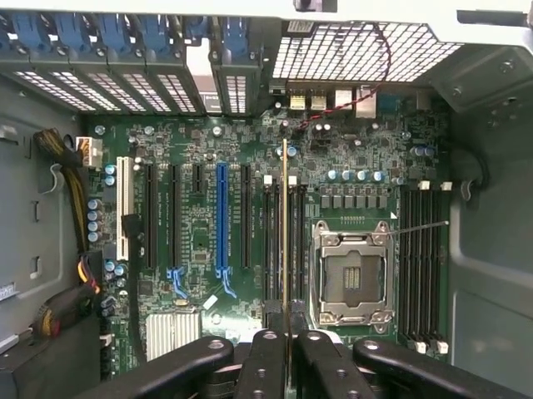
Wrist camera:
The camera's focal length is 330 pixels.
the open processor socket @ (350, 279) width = 7.6 cm
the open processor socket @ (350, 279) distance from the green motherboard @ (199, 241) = 13.8 cm
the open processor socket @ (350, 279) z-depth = 29.3 cm
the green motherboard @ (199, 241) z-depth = 28.7 cm
